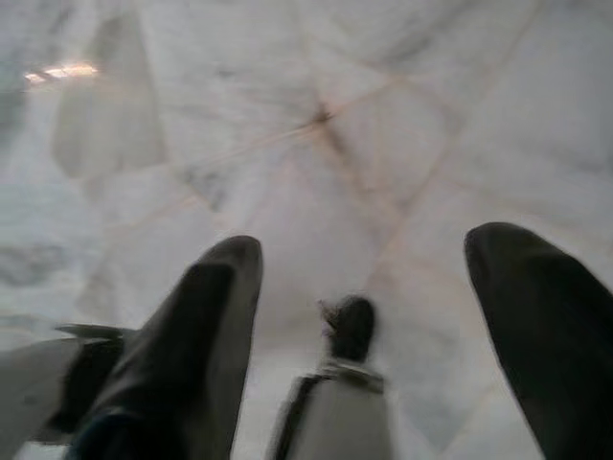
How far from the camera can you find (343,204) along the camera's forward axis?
0.662 meters

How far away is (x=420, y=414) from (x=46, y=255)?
804mm

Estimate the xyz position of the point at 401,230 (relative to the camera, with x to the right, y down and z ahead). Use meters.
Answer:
(0.162, 0.005, 0.646)

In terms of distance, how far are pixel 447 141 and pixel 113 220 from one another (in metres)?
0.661

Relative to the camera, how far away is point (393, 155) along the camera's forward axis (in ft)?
2.140

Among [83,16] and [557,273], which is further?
[83,16]

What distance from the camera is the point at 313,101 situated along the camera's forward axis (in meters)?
0.692

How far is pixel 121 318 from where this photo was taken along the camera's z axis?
782mm

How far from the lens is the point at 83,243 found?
81.1cm

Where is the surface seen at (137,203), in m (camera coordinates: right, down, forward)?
(-0.338, -0.049, 0.787)

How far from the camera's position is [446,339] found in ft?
2.061

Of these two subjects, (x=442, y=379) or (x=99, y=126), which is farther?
(x=99, y=126)

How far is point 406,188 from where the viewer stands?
0.647m

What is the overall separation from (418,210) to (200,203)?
1.314 feet

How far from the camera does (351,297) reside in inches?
25.95

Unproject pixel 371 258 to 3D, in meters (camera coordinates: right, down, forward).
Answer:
(0.112, 0.051, 0.653)

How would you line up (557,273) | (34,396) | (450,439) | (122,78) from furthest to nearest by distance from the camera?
(122,78) → (450,439) → (34,396) → (557,273)

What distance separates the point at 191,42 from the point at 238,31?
10.2cm

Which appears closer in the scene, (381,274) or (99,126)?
(381,274)

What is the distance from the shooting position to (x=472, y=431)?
2.033 ft

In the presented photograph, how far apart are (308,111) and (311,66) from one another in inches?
3.54

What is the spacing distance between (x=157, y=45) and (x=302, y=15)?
0.313 meters

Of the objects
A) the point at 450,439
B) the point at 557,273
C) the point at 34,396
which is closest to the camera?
the point at 557,273
